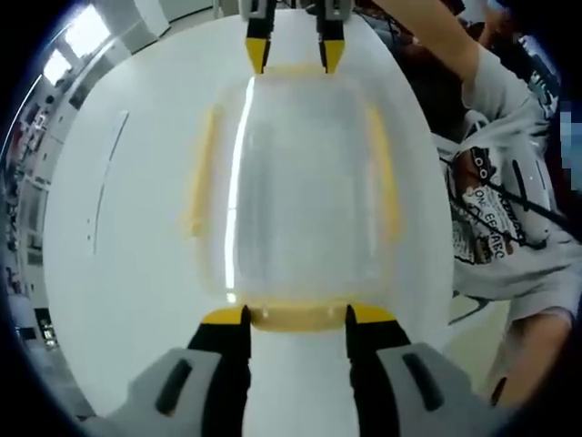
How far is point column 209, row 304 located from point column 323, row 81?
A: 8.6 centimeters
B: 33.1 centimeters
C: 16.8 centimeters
B
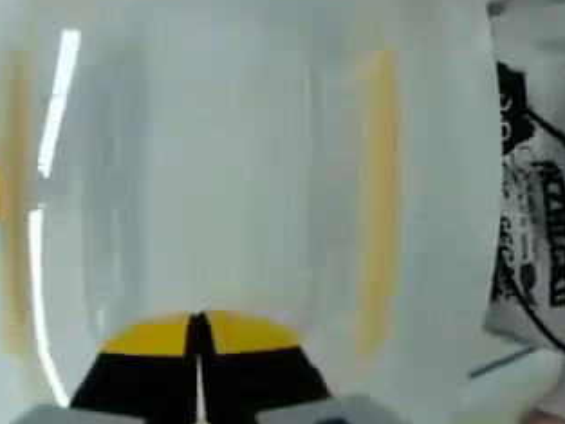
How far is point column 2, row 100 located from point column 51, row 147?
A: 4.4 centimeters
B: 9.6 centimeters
A
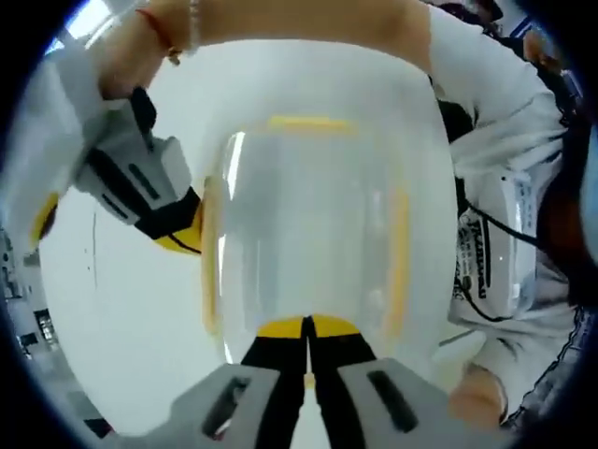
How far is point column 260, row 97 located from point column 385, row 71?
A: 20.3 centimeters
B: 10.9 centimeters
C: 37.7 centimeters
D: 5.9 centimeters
A
